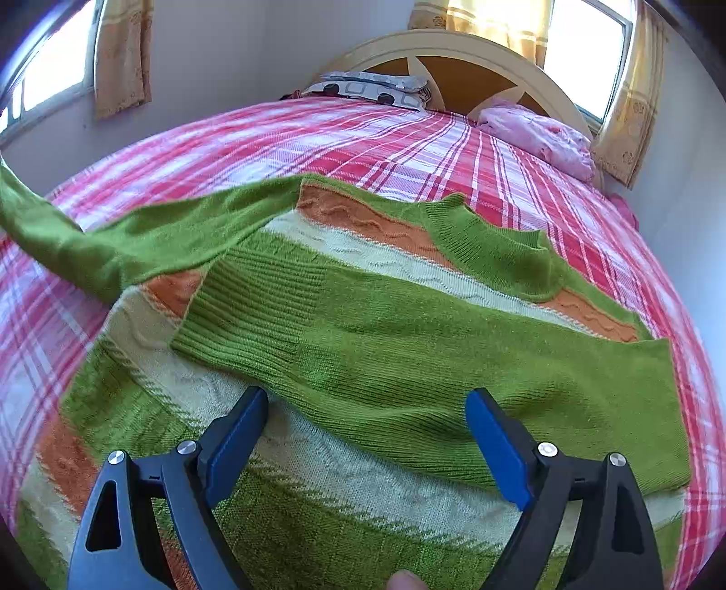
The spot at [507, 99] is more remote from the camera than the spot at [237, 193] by 84.6 centimetres.
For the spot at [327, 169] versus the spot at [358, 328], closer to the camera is the spot at [358, 328].
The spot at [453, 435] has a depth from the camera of 10.4 centimetres.
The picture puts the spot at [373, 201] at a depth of 22.9 centimetres.
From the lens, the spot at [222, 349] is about 11.5 centimetres away.
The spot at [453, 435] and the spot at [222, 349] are 10.7 centimetres apart.
